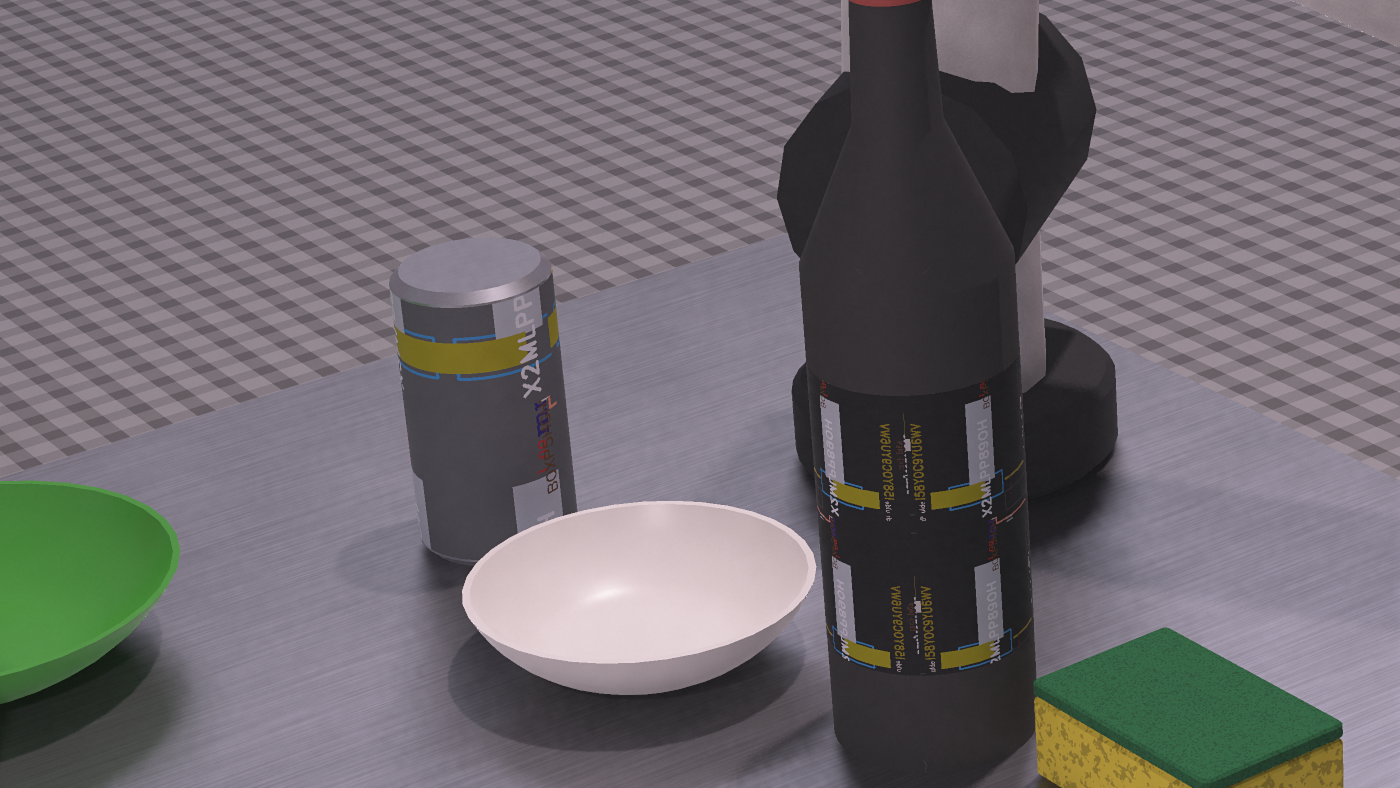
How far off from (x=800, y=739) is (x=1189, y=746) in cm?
16.8

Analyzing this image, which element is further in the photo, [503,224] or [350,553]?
[503,224]

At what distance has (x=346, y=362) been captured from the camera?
3.390 meters

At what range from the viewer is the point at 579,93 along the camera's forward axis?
399.1 centimetres

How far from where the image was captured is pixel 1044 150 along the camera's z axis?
1550 millimetres

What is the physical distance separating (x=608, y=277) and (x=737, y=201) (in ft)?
0.678

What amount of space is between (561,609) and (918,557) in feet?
0.689

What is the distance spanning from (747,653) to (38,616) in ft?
1.013

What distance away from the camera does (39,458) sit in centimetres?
325.4

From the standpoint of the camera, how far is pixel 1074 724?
1.348 meters

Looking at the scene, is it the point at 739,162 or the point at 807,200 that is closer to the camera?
the point at 807,200

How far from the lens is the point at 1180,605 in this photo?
1.491 meters

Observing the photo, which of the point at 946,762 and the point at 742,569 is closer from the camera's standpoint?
the point at 946,762

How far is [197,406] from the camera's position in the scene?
332.8cm

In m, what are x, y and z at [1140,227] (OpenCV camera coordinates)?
(0.405, -0.153, 3.528)

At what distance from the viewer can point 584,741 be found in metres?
1.430

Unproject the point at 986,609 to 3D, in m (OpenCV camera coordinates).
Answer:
(0.102, 0.077, 1.367)
